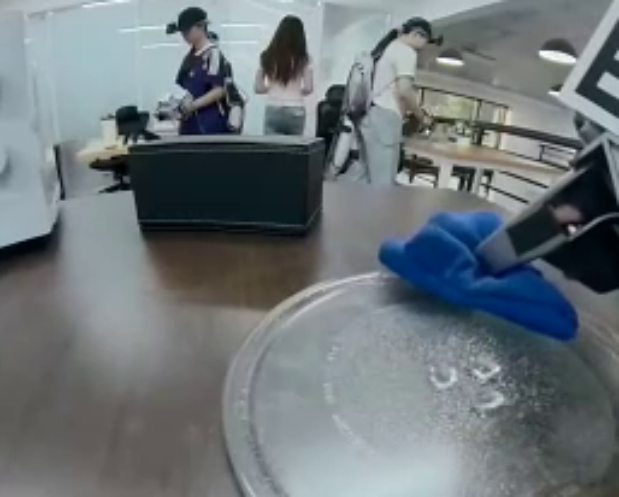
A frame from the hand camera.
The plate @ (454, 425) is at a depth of 14.4 cm.
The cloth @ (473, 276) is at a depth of 23.5 cm.
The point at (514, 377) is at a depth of 17.3 cm.
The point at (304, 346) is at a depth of 20.3 cm.
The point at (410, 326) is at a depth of 22.2 cm.
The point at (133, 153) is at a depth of 41.6 cm.
